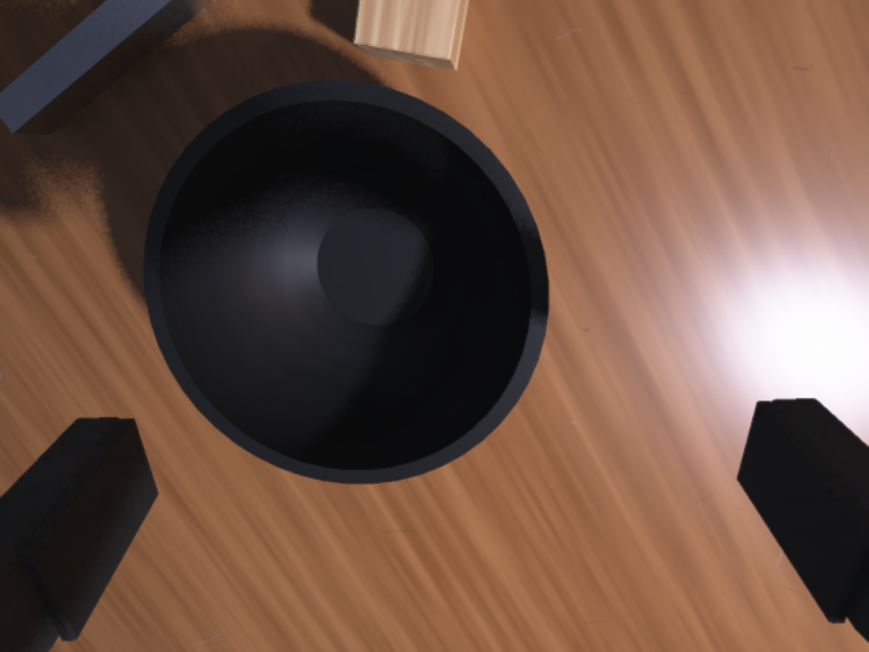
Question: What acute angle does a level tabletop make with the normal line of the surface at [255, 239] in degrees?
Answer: 41 degrees

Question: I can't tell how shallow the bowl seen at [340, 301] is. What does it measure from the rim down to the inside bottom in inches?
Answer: 1.6 in

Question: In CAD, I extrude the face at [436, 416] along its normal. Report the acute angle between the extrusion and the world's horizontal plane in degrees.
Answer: 24 degrees

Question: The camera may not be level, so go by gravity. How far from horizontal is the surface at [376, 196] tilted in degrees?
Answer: 38 degrees

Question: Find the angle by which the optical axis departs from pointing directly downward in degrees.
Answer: 17 degrees

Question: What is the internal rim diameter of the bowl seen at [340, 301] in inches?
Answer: 3.6 in

